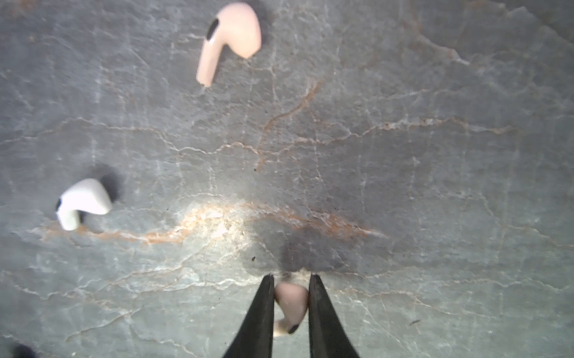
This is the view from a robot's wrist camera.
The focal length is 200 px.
For the spot at column 400, row 48 versus the spot at column 98, row 347, the deeper object is the spot at column 98, row 347.
The depth at the spot at column 510, row 77 is 8.4 cm.
The camera's distance to the spot at column 56, row 341 is greater than its distance to the spot at column 497, row 145 by 3.1 cm.
